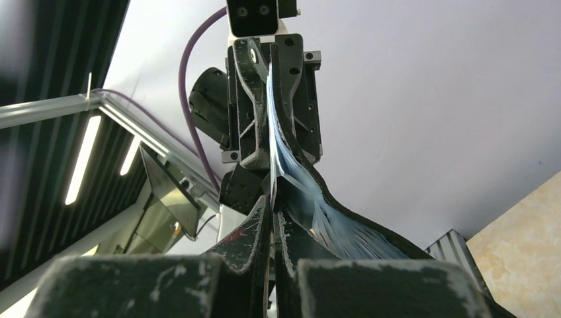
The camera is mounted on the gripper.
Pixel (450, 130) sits 57.4cm from the camera.
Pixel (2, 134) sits 202.7cm from the camera.
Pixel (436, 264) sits 3.3cm from the camera.
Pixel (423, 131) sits 58.9cm from the camera.
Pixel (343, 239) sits 11.6cm from the camera.
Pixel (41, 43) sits 177.9cm from the camera.
